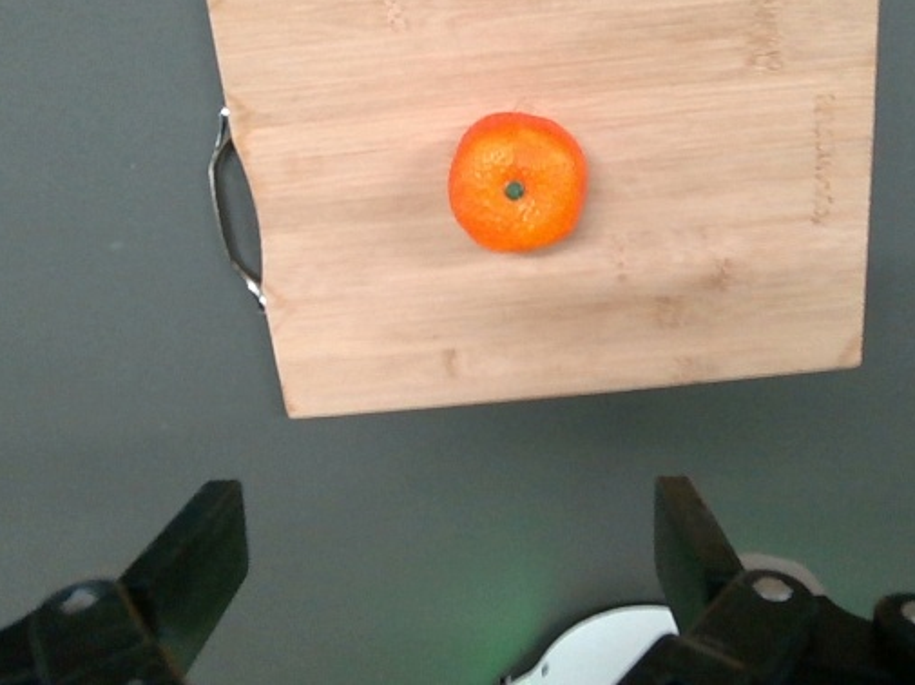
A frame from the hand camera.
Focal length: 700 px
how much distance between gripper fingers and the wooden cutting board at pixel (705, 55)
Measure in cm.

Approx. 27.6 centimetres.

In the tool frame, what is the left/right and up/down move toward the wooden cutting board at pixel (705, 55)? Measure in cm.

Right: 11.6 centimetres / up: 14.7 centimetres.

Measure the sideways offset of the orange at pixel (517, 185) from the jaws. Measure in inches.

Right: 0.8 inches.

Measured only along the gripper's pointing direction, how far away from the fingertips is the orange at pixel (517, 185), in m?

Approx. 0.157 metres.

